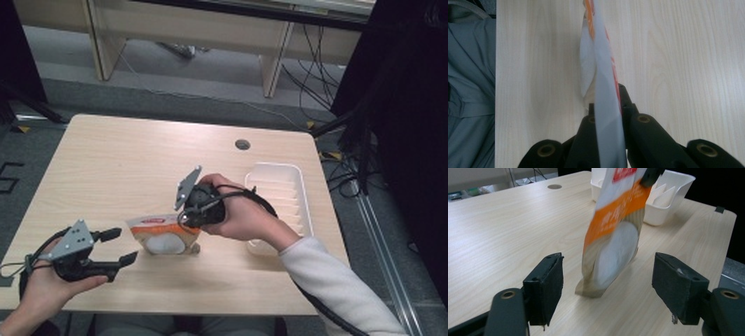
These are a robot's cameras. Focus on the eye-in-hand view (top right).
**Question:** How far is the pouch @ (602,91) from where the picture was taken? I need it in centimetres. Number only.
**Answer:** 7.4

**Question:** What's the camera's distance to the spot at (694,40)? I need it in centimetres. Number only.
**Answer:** 27.1

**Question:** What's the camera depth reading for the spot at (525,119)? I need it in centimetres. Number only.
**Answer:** 21.9

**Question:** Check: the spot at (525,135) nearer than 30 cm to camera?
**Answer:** Yes.

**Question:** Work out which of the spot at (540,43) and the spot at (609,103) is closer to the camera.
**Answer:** spot at (609,103)

